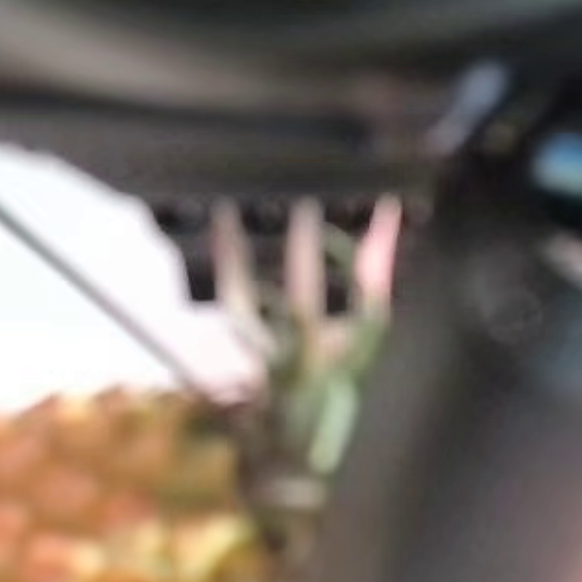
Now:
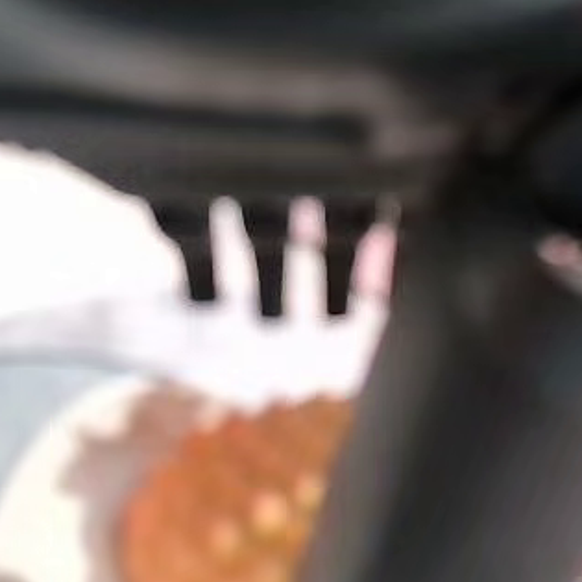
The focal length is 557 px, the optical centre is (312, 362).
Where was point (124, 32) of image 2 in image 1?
on the gripper
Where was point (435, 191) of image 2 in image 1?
on the gripper
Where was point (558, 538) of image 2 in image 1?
on the gripper
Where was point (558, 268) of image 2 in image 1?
on the gripper
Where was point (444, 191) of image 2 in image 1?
on the gripper
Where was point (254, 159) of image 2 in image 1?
on the gripper
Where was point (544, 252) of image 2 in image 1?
on the gripper
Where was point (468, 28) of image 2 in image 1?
on the gripper
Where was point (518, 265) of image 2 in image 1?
on the gripper
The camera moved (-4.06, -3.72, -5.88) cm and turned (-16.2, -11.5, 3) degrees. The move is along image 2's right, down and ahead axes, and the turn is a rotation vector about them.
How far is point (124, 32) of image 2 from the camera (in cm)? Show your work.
In image 1: it moves with the camera, so can't triangulate
Depth ≈ 4.7 cm
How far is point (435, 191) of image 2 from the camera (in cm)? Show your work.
In image 1: it moves with the camera, so can't triangulate
Depth ≈ 6.2 cm
